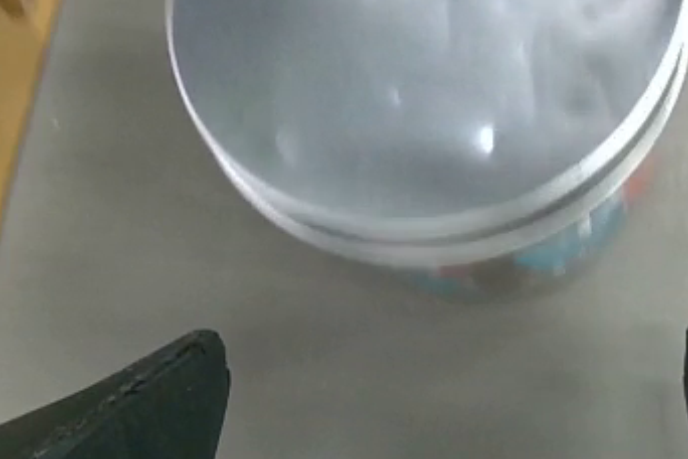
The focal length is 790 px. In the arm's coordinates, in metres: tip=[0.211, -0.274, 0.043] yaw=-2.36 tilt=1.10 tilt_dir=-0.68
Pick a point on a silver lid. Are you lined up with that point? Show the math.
Silver lid: pixel (393, 89)
Going straight down, the gripper lands at: (481, 355)
Error right in the image ≈ 0.000 m
Error up in the image ≈ 0.034 m
Image right, in the arm's axes = (cos(yaw), sin(yaw)) = (cos(-2.36), sin(-2.36)) = (-0.710, -0.704)
Image up, in the arm's axes = (-sin(yaw), cos(yaw)) = (0.704, -0.710)
Move = error right * image right + error up * image up = 0.000 * (-0.710, -0.704) + 0.034 * (0.704, -0.710) = (0.024, -0.024) m
Goal = tip + move = (0.211, -0.274) + (0.024, -0.024) = (0.235, -0.298) m
Distance to move = sqrt(0.024^2 + (-0.024)^2) = 0.034 m
Lined up (within 0.02 m)? 0.034 >= 0.02, so no
